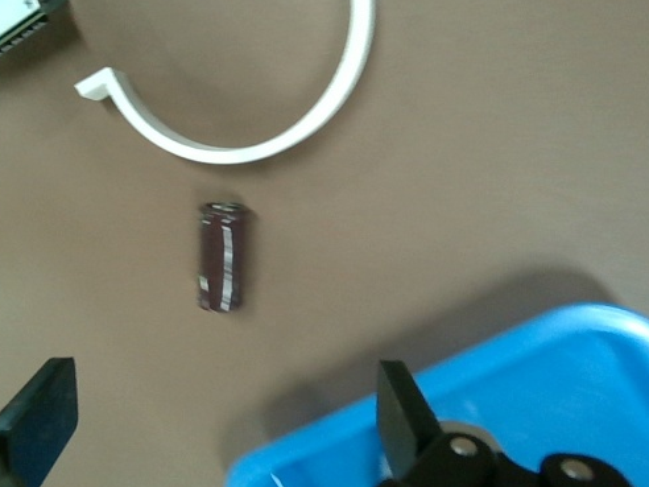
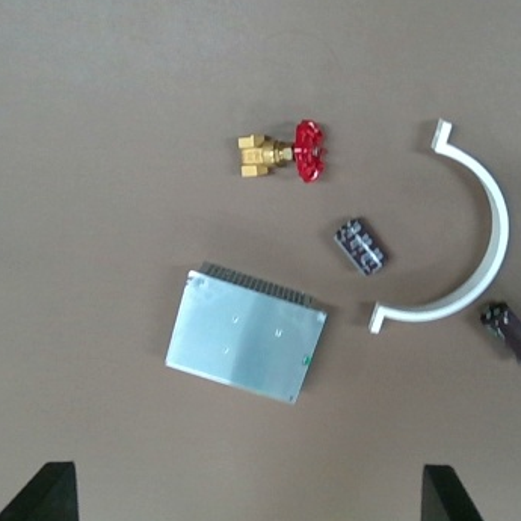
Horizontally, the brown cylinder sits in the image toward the right.
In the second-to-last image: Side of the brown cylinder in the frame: left.
